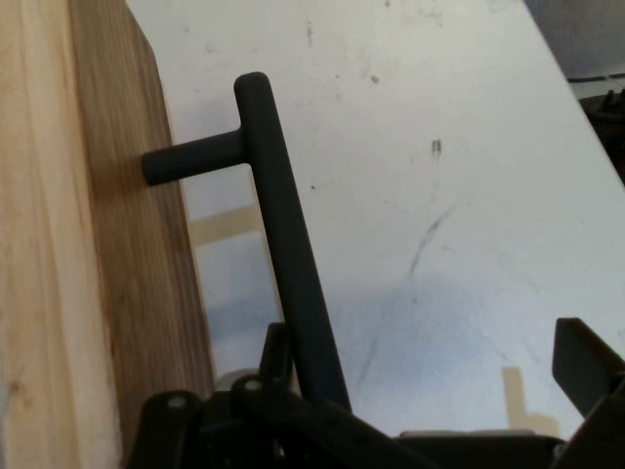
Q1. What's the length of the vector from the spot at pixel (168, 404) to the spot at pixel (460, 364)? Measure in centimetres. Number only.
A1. 16.0

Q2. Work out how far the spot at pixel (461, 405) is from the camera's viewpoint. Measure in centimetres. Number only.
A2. 24.5

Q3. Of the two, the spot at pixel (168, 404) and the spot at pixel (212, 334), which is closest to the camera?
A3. spot at pixel (168, 404)

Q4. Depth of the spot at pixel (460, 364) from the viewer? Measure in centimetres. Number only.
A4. 25.0

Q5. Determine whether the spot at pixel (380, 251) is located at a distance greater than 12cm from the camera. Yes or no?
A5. Yes.

